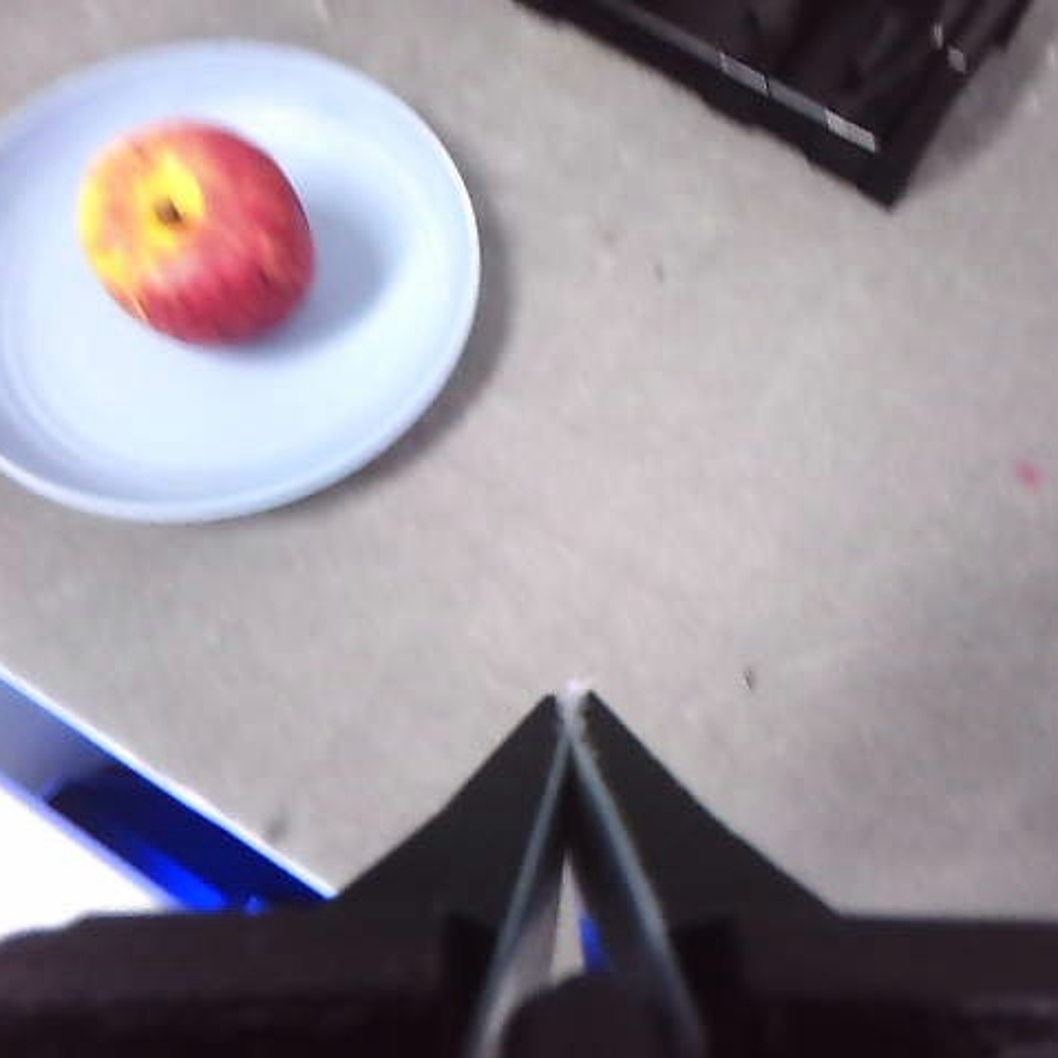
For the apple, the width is 67 mm.
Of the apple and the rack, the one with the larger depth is the rack.
